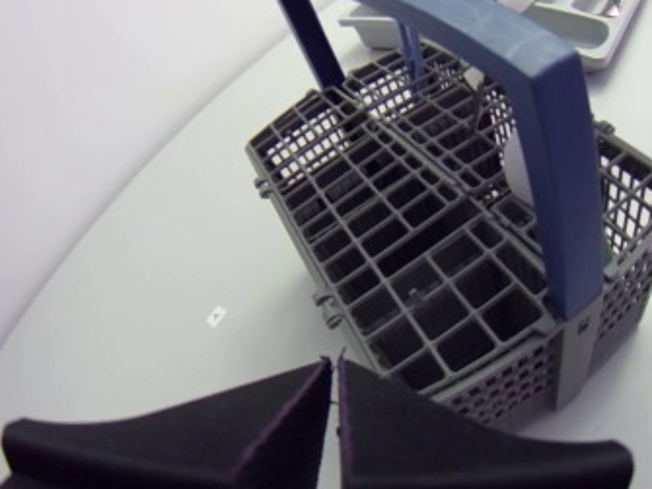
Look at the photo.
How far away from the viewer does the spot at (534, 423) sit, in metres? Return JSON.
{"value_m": 0.215}
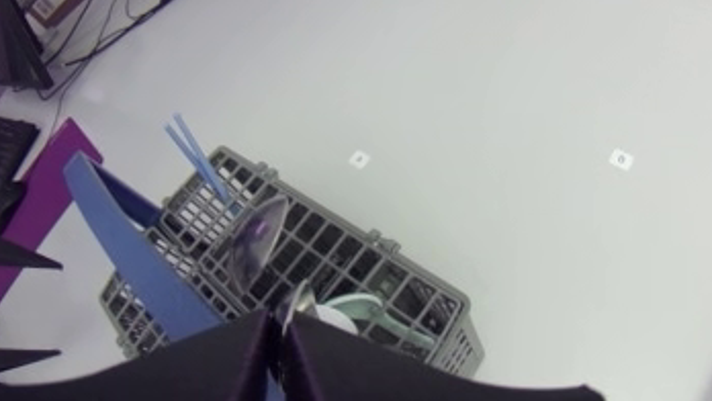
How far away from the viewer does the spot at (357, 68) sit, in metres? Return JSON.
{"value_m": 0.496}
